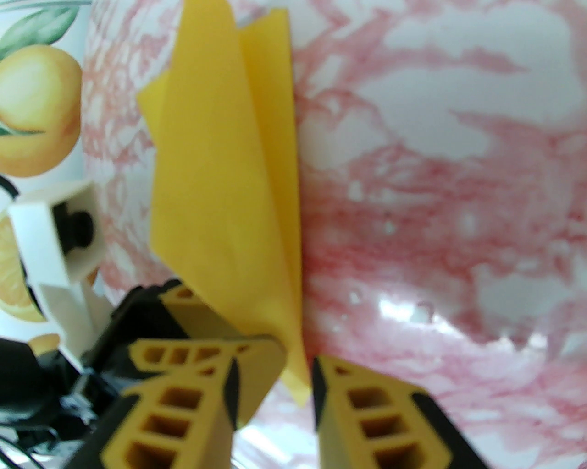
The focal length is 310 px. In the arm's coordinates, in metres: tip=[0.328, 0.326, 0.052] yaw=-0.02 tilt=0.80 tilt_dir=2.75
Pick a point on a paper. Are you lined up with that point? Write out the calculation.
Paper: at (251, 277)
Going straight down, the gripper lands at: (362, 317)
Error right in the picture ≈ -0.038 m
Error up in the picture ≈ 0.017 m
Picture right, in the arm's axes = (cos(yaw), sin(yaw)) = (cos(-0.02), sin(-0.02)) = (1.000, -0.020)
Picture up, in the arm's axes = (-sin(yaw), cos(yaw)) = (0.020, 1.000)
Move = error right × picture right + error up × picture up = -0.038 × (1.000, -0.020) + 0.017 × (0.020, 1.000) = (-0.038, 0.018) m
New position = tip + move = (0.328, 0.326) + (-0.038, 0.018) = (0.290, 0.344) m
Distance to move = √((-0.038)² + 0.018²) = 0.042 m
Lined up (within 0.02 m)? 0.042 ≥ 0.02, so no
